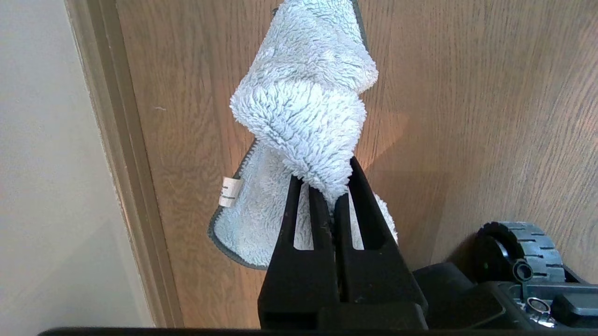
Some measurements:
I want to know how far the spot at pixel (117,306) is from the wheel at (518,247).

60.4 centimeters

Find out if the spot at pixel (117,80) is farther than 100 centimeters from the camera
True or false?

false

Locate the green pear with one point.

I can't see the green pear here.

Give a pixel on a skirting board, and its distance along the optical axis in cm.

(117,140), 42.1 centimeters

